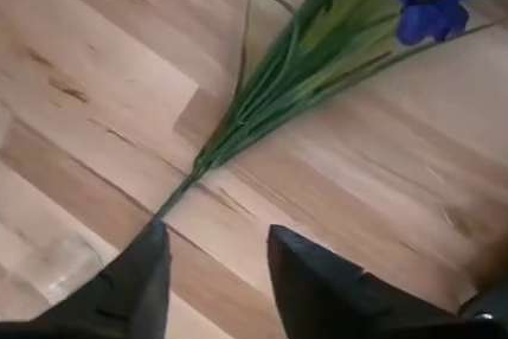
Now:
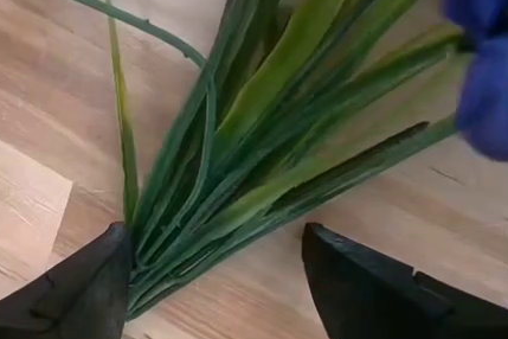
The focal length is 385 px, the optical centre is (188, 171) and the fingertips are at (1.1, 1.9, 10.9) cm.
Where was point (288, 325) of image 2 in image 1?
[313, 181]
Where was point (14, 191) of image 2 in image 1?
[158, 89]
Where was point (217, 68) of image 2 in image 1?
[300, 19]
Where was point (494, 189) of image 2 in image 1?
[425, 100]
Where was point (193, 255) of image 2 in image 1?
[265, 120]
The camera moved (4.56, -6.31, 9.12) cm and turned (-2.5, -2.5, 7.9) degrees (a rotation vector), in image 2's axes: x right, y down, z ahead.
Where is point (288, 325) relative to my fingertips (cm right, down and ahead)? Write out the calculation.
Same point in image 1: (313, 181)
Lens distortion: small
With the camera's turn undone = (313, 181) rotated by (2.5, 2.5, -7.9) degrees = (331, 146)
Disparity in y = 146 - 325 = -179 px
Pixels from centre = 146 - 171 = -25 px
Depth = (focal length · move down - pixels from centre · move ahead) / disparity = (385 · (-6.31) - (-25) · 9.12) / (-179) = (-2429.35 - (-228)) / (-179) = -2201.35 / (-179) = 12.3 cm
Right of the camera = (x - centre x) · depth / focal length = (288 - 188) · 12.3 / 385 = 3.2 cm
Down from the camera = (y - centre y) · depth / focal length = (325 - 171) · 12.3 / 385 = 4.9 cm
From the fingertips = (right, down, depth) - fingertips = (3.2, 4.9, 12.3) - (1.1, 1.9, 10.9) = (2.1, 3.0, 1.4) cm
Is that point where the fingertips would close? no
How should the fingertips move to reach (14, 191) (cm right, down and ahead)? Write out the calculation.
Same point in image 1: (158, 89)
Lens distortion: small
With the camera's turn undone = (158, 89) rotated by (2.5, 2.5, -7.9) degrees = (162, 75)
Disparity in x = 162 - 14 = 148 px
Pixels from centre = 162 - 188 = -26 px
Depth = (focal length · move right - pixels from centre · move ahead) / disparity = (385 · 4.56 - (-26) · 9.12) / 148 = (1755.6 - (-237.12)) / 148 = 1992.72 / 148 = 13.5 cm
Right of the camera = (x - centre x) · depth / focal length = (14 - 188) · 13.5 / 385 = -6.1 cm
Down from the camera = (y - centre y) · depth / focal length = (191 - 171) · 13.5 / 385 = 0.7 cm
From the fingertips = (right, down, depth) - fingertips = (-6.1, 0.7, 13.5) - (1.1, 1.9, 10.9) = (-7.2, -1.2, 2.6) cm
Is that point where the fingertips would close? no
